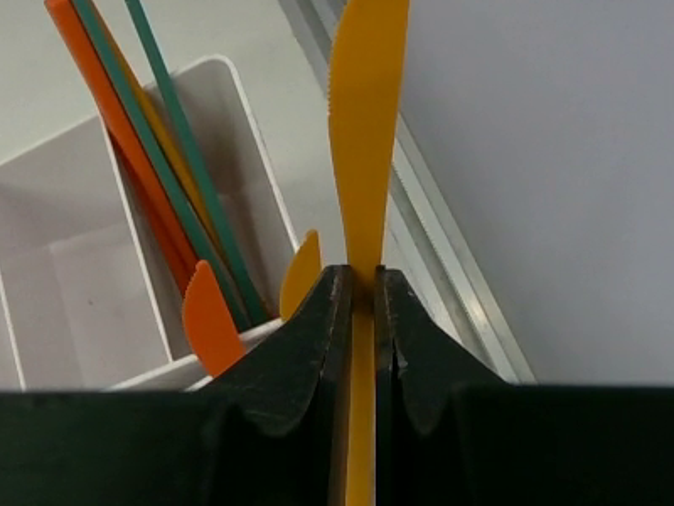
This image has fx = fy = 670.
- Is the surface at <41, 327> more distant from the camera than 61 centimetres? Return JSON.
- {"estimate": false}
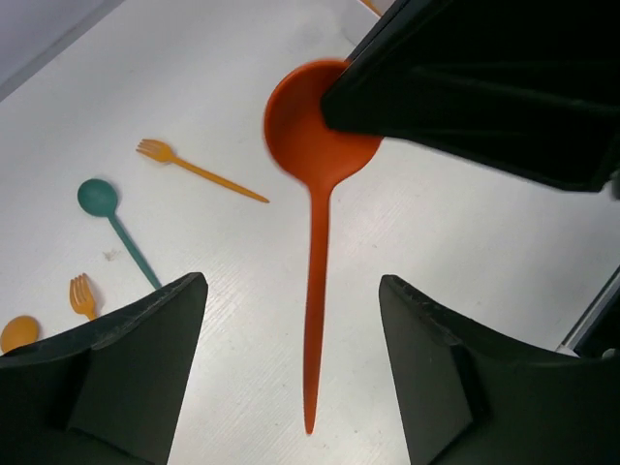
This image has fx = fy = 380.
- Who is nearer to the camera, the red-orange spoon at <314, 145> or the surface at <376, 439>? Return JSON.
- {"estimate": "red-orange spoon at <314, 145>"}
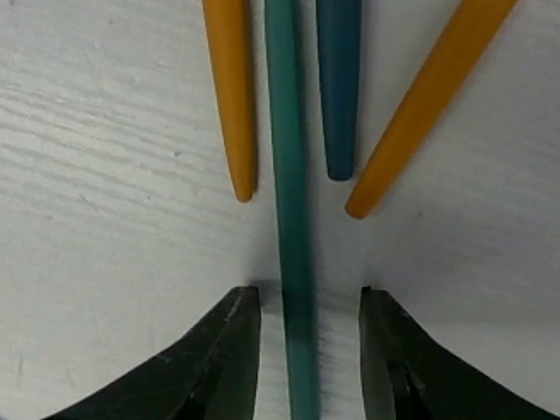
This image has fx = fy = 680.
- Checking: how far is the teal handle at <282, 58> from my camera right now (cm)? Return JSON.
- {"estimate_cm": 12.4}
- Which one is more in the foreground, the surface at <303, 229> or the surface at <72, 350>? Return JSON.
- {"estimate": "surface at <303, 229>"}
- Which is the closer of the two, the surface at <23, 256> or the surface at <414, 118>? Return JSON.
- {"estimate": "surface at <414, 118>"}
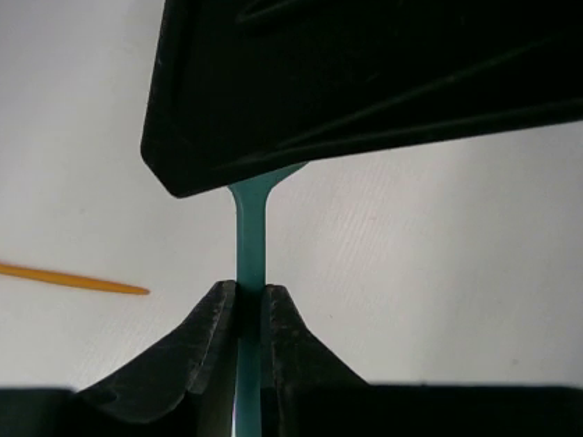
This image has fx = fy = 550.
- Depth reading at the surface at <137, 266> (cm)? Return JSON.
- {"estimate_cm": 40.1}
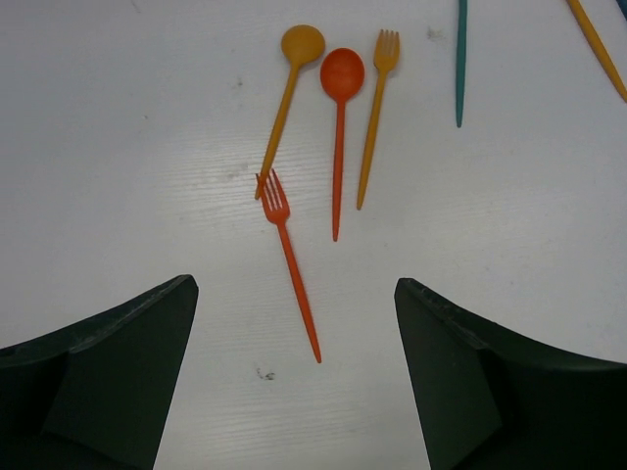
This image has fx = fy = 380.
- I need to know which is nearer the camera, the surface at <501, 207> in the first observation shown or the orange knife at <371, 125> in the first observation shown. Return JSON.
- {"estimate": "orange knife at <371, 125> in the first observation shown"}
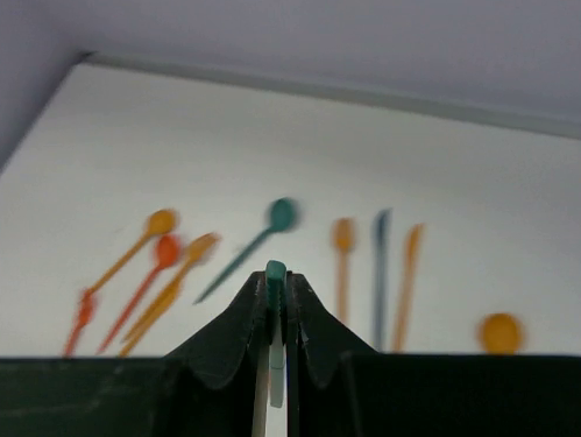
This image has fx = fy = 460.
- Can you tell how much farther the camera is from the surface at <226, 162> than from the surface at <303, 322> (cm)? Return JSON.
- {"estimate_cm": 56.0}
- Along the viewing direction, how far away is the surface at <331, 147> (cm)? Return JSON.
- {"estimate_cm": 63.6}
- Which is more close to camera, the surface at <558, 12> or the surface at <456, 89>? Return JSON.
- {"estimate": "surface at <558, 12>"}
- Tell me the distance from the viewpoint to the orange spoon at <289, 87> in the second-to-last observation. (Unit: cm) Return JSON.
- {"estimate_cm": 35.6}
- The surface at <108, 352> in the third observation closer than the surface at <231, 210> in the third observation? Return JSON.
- {"estimate": false}
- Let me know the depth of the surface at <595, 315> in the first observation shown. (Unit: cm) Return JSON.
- {"estimate_cm": 30.5}
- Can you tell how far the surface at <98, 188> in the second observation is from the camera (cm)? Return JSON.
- {"estimate_cm": 43.2}
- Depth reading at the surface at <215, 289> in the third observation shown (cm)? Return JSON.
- {"estimate_cm": 15.2}
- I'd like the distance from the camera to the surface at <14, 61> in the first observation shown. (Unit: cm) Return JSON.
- {"estimate_cm": 35.5}
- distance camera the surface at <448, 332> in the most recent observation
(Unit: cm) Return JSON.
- {"estimate_cm": 49.3}
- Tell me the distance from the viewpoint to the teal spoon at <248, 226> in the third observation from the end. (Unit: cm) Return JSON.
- {"estimate_cm": 13.7}
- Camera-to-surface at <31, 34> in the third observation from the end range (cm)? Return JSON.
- {"estimate_cm": 46.2}
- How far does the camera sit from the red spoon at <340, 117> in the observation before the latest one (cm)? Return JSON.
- {"estimate_cm": 35.3}
